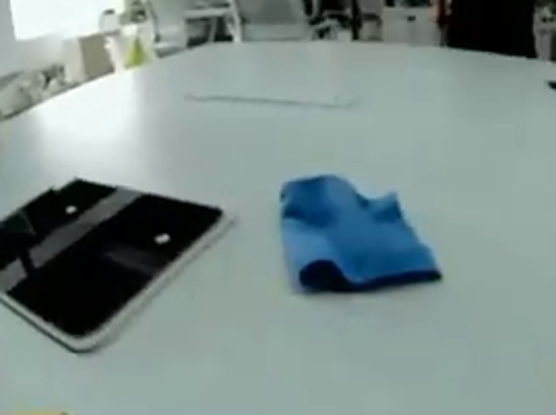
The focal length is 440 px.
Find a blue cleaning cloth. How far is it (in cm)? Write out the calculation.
Position in the image: (348, 240)
Endpoints: (282, 233), (414, 233)
Size in the image = 414 − 282 = 132 px
True size ≈ 8.8 cm
Distance from the camera = focal length × true size / size in the image = 440 × 8.8 / 132 = 29.3 cm
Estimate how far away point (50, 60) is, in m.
4.281
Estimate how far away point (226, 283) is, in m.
0.269
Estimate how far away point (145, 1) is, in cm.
343.1
